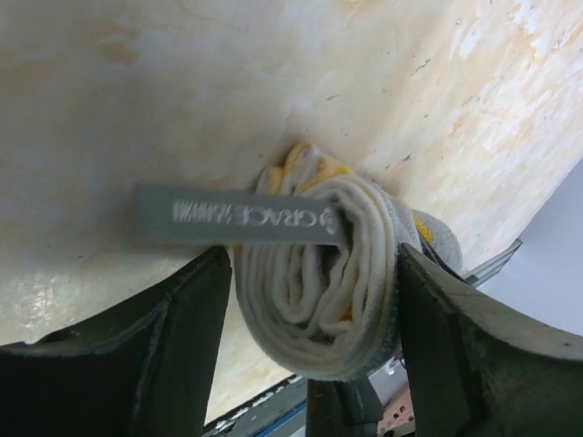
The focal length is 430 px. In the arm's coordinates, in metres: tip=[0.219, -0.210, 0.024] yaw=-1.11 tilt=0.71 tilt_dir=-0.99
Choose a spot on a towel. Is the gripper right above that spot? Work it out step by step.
Towel: at (316, 292)
Spot straight below the gripper: (272, 220)
Error right in the image ≈ -0.010 m, ignoring height (the point only appears right of the landing spot because of the viewpoint)
Error up in the image ≈ 0.006 m, ignoring height (the point only appears below the landing spot because of the viewpoint)
Image right, in the arm's axes = (cos(yaw), sin(yaw)) = (cos(-1.11), sin(-1.11)) = (0.445, -0.896)
Image up, in the arm's axes = (-sin(yaw), cos(yaw)) = (0.896, 0.445)
Move = error right × image right + error up × image up = -0.010 × (0.445, -0.896) + 0.006 × (0.896, 0.445) = (0.001, 0.012) m
Target = tip + move = (0.219, -0.210) + (0.001, 0.012) = (0.220, -0.198) m
Distance to move = √(0.001² + 0.012²) = 0.012 m
Lined up (within 0.02 m)? 0.012 < 0.02, so yes
